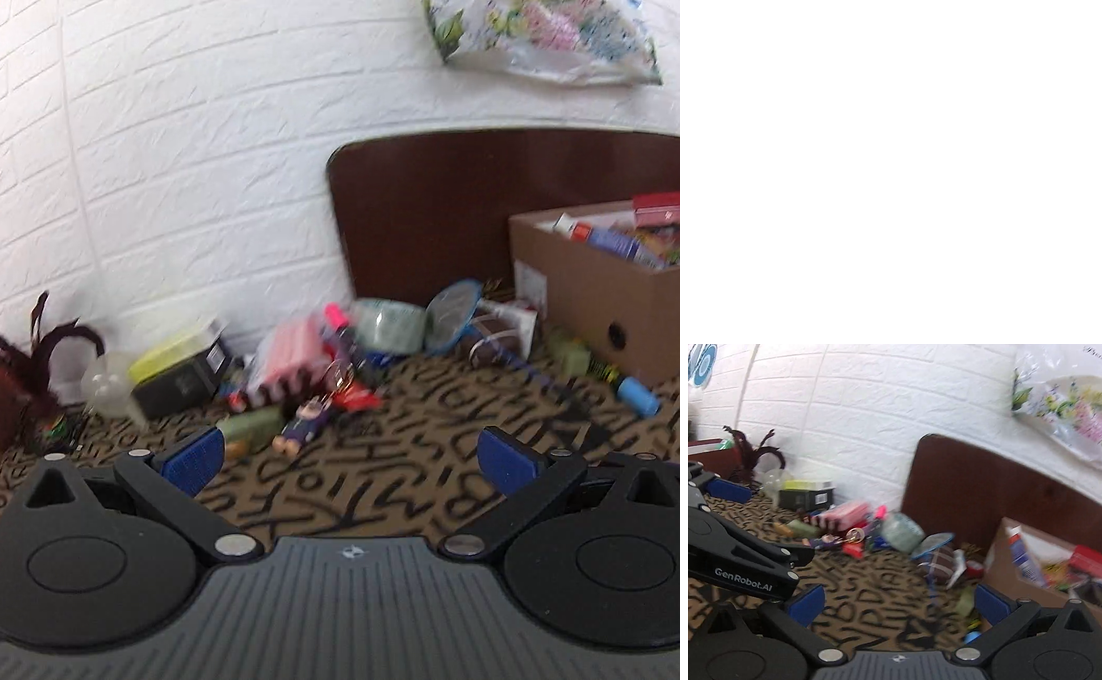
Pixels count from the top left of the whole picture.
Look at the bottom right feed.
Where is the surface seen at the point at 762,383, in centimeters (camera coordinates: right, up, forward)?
(-42.5, 42.4, 57.6)

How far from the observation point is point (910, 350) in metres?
0.45

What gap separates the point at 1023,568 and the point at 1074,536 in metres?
0.30

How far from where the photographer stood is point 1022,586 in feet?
0.71

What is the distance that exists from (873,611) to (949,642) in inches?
4.24

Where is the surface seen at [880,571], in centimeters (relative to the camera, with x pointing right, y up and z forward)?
(-2.4, -9.8, 37.5)

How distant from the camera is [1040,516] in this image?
0.43 meters

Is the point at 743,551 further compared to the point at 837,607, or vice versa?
the point at 837,607

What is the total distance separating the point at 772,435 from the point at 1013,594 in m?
0.70

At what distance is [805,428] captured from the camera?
0.57m

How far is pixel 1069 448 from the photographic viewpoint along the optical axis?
0.39m

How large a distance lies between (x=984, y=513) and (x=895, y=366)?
1.298 ft

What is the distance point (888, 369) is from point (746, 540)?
0.51 meters

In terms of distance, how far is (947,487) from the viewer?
19.11 inches

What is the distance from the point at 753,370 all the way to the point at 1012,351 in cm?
77.6

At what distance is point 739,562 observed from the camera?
95 mm

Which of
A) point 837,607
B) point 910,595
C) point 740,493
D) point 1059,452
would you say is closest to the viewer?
point 740,493

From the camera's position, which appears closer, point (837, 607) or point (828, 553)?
point (837, 607)

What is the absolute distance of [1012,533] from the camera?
1.115 feet

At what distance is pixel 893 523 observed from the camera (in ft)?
1.49

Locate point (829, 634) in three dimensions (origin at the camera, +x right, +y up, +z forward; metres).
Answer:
(-0.075, -0.136, 0.227)

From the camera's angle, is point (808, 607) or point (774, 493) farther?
point (774, 493)

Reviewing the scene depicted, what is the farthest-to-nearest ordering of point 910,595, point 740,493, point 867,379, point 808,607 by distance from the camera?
point 867,379
point 910,595
point 740,493
point 808,607
